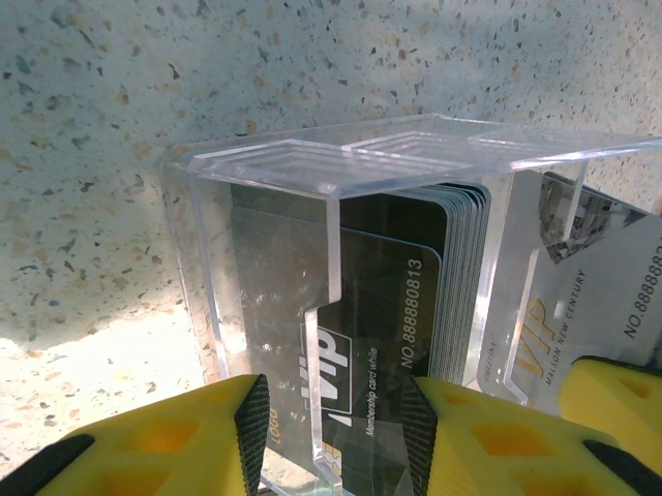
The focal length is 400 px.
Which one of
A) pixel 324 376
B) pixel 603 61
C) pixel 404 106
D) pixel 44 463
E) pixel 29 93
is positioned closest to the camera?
pixel 44 463

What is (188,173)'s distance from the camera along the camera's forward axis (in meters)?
0.097

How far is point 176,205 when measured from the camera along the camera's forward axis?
101 mm

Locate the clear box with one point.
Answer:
(414,155)

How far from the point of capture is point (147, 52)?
86mm

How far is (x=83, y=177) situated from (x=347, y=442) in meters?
0.092

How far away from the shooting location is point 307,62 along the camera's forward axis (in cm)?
10.8

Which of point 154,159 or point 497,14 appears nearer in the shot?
point 154,159

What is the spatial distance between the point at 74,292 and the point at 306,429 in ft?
0.219

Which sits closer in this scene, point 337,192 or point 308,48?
point 337,192

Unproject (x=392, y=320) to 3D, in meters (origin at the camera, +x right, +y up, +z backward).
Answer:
(0.013, -0.016, -0.087)

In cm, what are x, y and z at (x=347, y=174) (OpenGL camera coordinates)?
(0.3, 1.4, -8.0)

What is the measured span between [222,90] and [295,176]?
0.118 feet

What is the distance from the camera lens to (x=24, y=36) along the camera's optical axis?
0.074 meters

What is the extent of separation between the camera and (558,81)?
179 millimetres

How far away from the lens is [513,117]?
169 mm

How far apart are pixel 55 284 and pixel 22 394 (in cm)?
2.9

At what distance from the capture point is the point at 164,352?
0.373 feet
